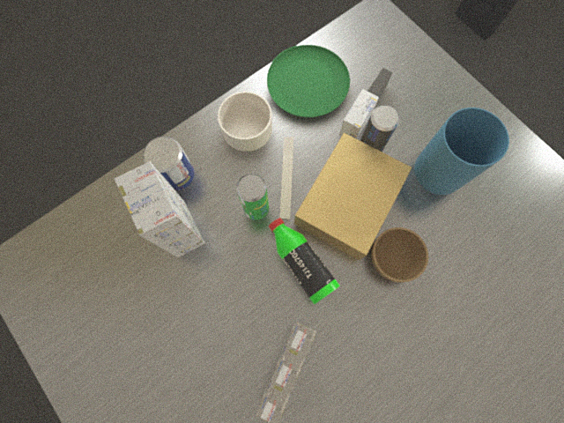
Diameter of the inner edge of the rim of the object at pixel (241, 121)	4.2 inches
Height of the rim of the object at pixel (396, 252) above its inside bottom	1.6 inches
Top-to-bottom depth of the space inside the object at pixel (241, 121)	2.1 inches
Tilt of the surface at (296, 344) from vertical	90°
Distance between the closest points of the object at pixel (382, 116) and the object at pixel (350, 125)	0.3 inches
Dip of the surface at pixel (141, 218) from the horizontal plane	0°
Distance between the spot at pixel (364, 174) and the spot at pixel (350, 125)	4.5 inches
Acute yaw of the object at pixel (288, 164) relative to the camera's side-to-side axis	87°
